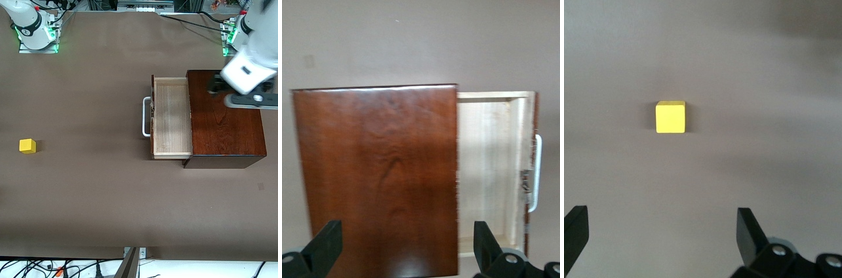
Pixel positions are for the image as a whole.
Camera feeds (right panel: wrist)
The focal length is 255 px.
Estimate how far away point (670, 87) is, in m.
0.48
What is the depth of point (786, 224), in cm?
54.2
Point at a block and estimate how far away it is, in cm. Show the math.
Position in the image: (670, 117)
Opposite edges: (655, 117), (687, 117)
Span in the image = 687 - 655 = 32 px
Physical span: about 5.5 cm
Depth = focal length * physical span / span in the image = 255 * 5.5 / 32 = 43.8 cm
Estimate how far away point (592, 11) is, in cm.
44.9
